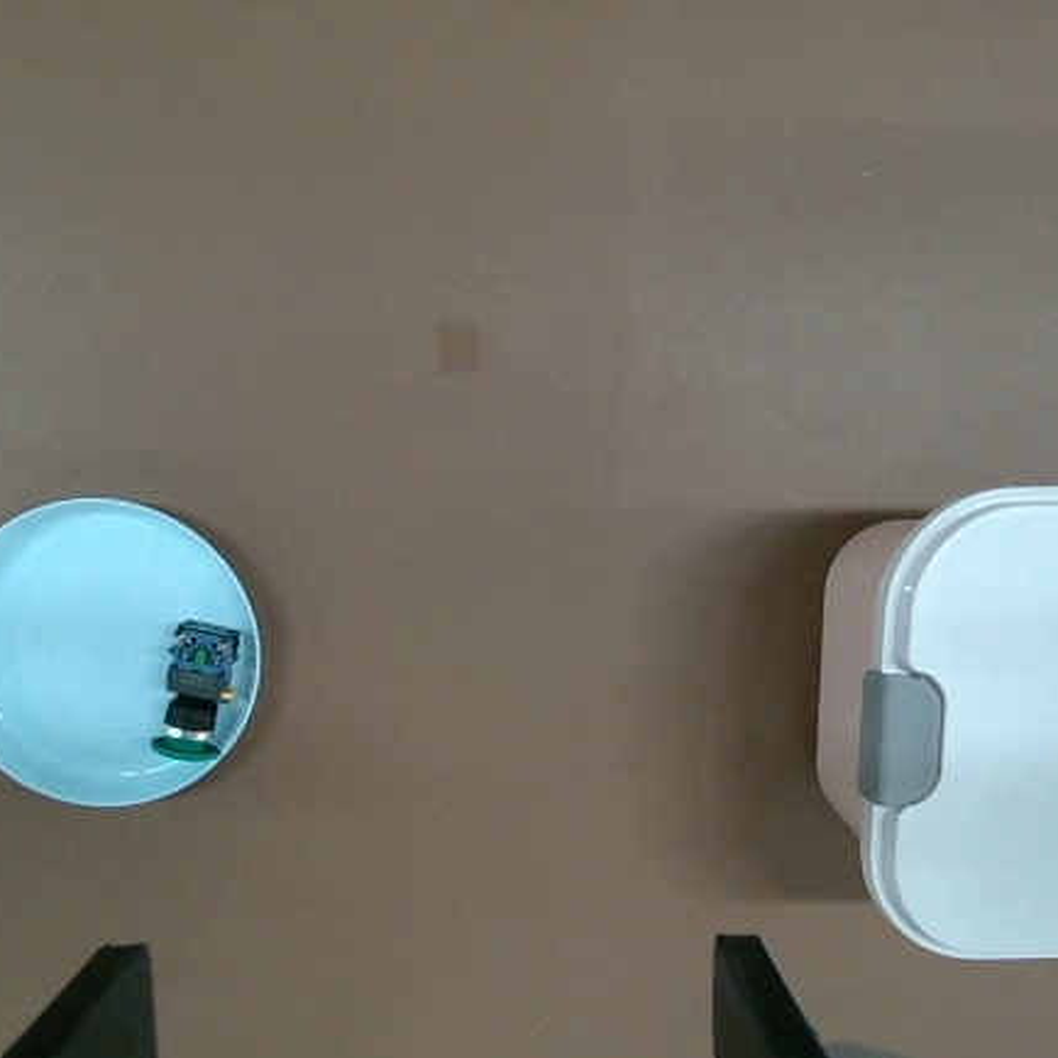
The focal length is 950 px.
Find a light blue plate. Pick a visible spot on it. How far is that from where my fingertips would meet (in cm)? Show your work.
Where the fingertips would meet: pixel (439, 954), depth ≈ 16.4 cm
Light blue plate: pixel (64, 609), depth ≈ 56.3 cm
Ahead = object depth − fingertip depth = 56.3 − 16.4 = 39.9 cm
Right of the fingertips ≈ -24.9 cm
Down from the fingertips ≈ -5.5 cm
Distance = √(ahead² + right² + down²) = √(39.9² + (-24.9)² + (-5.5)²) = 47.4 cm
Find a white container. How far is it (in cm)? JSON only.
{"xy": [1047, 707], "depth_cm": 44.8}
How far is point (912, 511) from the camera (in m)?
0.584
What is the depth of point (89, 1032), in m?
0.126
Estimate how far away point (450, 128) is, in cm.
53.9
